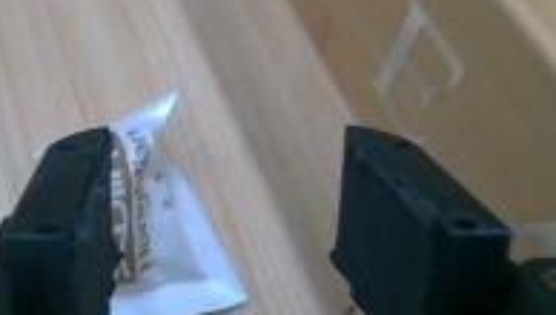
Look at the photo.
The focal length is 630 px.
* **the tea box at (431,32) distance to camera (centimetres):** 15.5
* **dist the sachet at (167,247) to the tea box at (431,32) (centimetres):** 8.4
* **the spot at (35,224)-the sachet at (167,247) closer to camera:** spot at (35,224)
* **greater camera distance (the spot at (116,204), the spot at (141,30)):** spot at (141,30)
